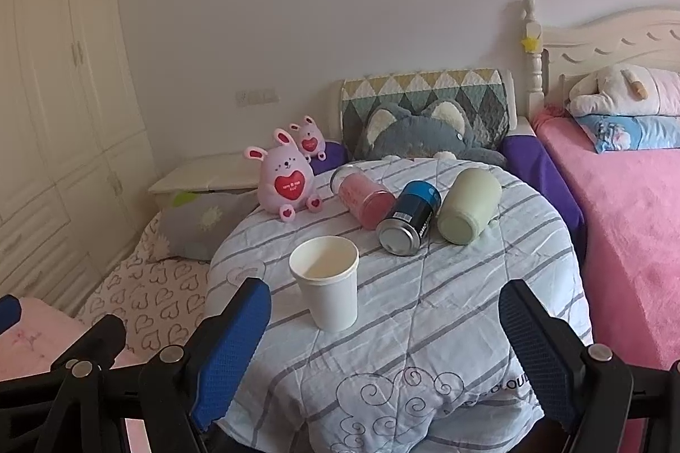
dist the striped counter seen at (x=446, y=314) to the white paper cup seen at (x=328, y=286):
0.14 m
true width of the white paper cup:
0.06 m
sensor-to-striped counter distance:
0.37 m
